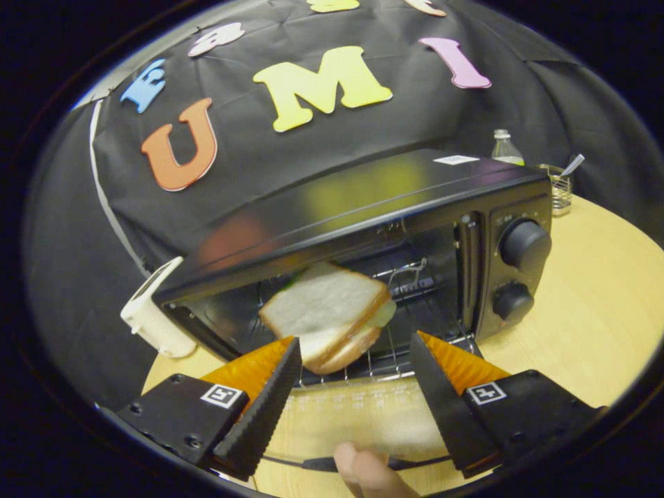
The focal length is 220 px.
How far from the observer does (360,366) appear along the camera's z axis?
18.2 centimetres

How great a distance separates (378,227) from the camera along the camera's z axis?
0.326 ft

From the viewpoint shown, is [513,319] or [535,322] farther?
[535,322]

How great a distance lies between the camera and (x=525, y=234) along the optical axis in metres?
0.09

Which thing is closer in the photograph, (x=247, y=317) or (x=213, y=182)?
(x=247, y=317)

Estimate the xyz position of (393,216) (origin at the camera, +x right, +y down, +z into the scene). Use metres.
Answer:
(0.027, -0.017, 0.098)

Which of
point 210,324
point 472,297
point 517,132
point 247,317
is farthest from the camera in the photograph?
point 517,132

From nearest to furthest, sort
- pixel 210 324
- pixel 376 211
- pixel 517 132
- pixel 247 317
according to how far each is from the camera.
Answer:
pixel 376 211
pixel 210 324
pixel 247 317
pixel 517 132

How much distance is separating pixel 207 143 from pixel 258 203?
30.3 centimetres

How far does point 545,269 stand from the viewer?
0.20 m

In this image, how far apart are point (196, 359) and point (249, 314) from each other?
211mm

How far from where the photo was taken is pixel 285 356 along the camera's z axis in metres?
0.11

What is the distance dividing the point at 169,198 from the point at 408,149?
0.79m

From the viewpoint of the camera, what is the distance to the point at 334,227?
111mm

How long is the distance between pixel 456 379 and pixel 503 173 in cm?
13.5

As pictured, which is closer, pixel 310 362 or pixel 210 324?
pixel 310 362

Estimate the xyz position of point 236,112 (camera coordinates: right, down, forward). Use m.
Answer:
(-0.311, -0.482, 0.512)

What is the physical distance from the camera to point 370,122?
1.704 feet

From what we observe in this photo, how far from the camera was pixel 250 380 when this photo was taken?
0.278 ft

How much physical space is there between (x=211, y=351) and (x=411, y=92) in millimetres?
789

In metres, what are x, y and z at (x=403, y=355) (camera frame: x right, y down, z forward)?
(0.064, 0.114, 0.177)

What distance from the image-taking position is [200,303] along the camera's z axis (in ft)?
0.58

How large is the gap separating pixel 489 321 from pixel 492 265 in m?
0.07
